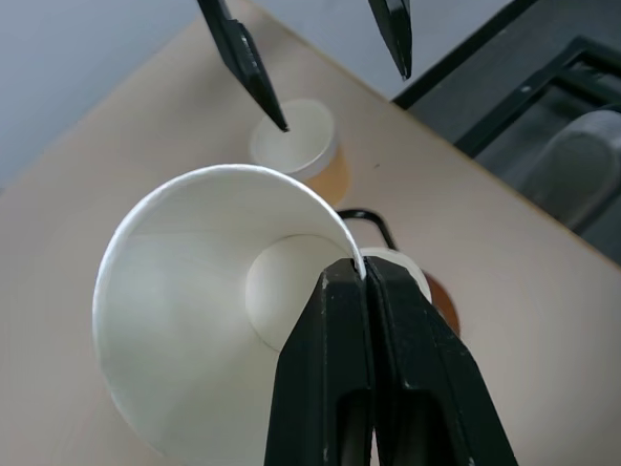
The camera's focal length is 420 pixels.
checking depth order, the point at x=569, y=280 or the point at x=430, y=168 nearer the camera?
The point at x=569, y=280, by the look of it.
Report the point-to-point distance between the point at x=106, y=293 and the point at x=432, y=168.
Best guess: 315 mm.
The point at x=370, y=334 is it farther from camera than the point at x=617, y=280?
No.
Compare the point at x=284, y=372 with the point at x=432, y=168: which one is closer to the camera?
The point at x=284, y=372, I think.
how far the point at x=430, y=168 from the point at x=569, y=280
My estimate is 142 mm.
